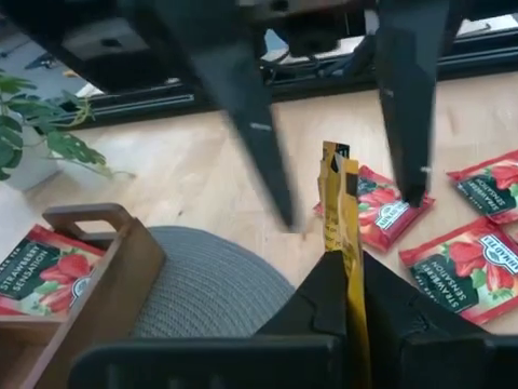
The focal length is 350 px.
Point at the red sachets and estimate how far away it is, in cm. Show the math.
Position in the image: (468, 259)
Opposite edges: (456, 229), (500, 315)
Size in pixels = √((500 - 456)² + (315 - 229)²) = 97 px
Real size ≈ 6.4 cm
Distance = focal length × real size / size in pixels = 350 × 6.4 / 97 = 23.1 cm
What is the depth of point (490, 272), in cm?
21.8
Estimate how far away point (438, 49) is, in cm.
10.6
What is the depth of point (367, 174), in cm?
31.2
